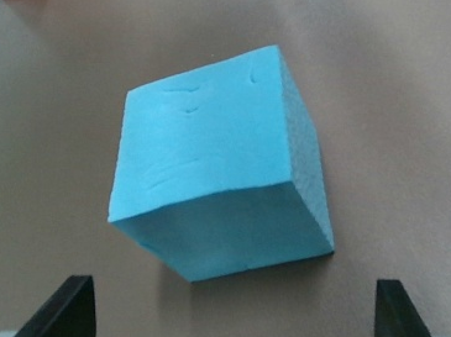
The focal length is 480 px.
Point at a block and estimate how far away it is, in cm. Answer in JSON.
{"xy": [220, 193], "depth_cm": 15.0}
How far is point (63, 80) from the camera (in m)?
0.313
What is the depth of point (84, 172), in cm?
25.7
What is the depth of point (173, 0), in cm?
32.7
